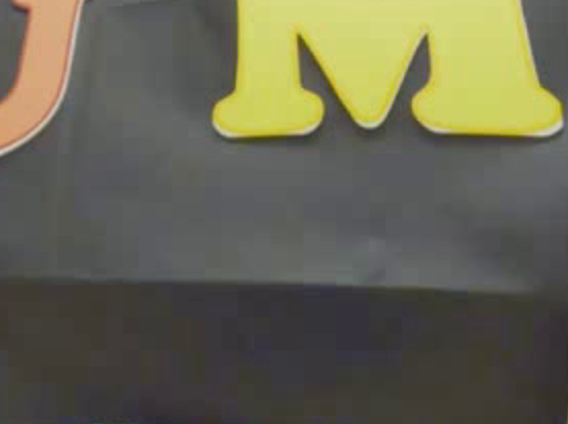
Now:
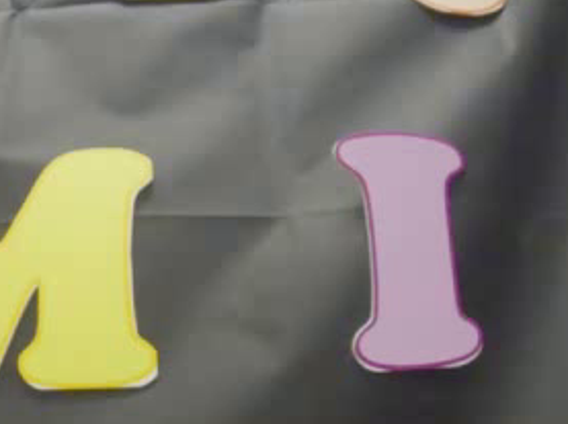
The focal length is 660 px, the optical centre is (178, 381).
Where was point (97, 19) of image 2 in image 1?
out of view
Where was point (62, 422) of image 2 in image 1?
[459, 172]
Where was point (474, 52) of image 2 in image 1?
out of view
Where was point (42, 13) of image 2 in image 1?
out of view
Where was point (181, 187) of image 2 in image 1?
out of view
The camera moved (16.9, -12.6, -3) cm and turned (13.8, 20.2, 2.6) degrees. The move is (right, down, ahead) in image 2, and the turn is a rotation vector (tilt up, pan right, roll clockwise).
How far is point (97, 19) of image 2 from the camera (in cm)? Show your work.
In image 1: out of view, so can't triangulate
Estimated depth ≈ 77.7 cm
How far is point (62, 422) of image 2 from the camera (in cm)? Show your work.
In image 1: (459, 172)
Lens distortion: too large to triangulate
Estimated depth ≈ 66.1 cm
